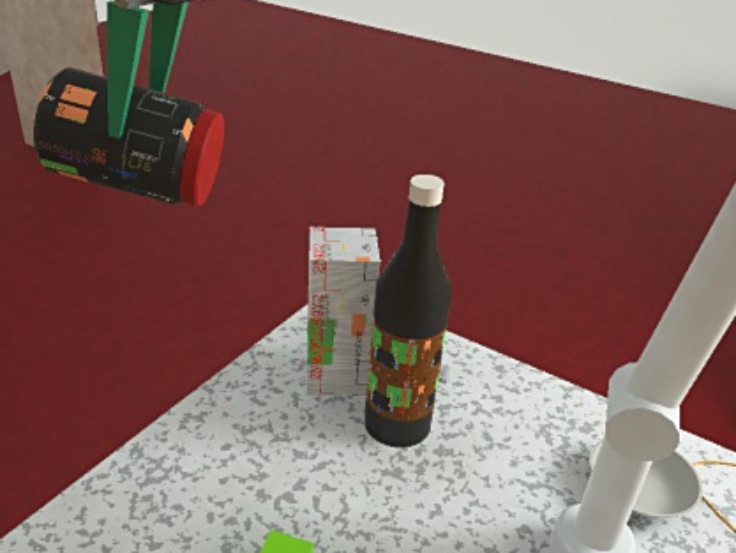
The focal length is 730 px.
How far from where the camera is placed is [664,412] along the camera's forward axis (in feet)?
1.822

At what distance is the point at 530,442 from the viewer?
814 millimetres

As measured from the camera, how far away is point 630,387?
0.574m

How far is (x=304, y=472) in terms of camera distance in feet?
2.476

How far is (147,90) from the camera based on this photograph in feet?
1.952

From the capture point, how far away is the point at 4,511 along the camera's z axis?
1746mm

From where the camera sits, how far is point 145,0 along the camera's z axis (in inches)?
21.24

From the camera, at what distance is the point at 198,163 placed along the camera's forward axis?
0.578 meters

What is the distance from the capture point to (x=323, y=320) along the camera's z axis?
31.28 inches
